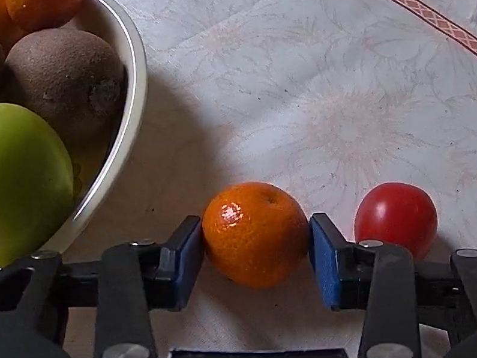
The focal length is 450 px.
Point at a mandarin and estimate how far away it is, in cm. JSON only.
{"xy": [256, 234], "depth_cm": 13.2}
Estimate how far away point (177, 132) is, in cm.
20.1
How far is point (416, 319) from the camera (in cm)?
7.1
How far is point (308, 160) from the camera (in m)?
0.194
